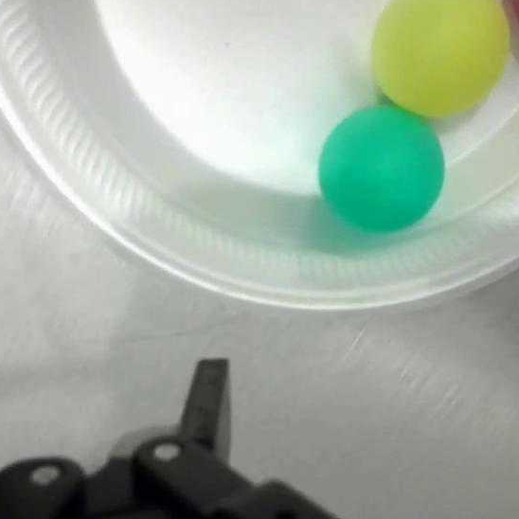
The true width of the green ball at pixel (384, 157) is 4 centimetres.
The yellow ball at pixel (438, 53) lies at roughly 19 centimetres from the camera.
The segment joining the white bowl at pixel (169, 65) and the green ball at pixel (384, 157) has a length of 8 centimetres.
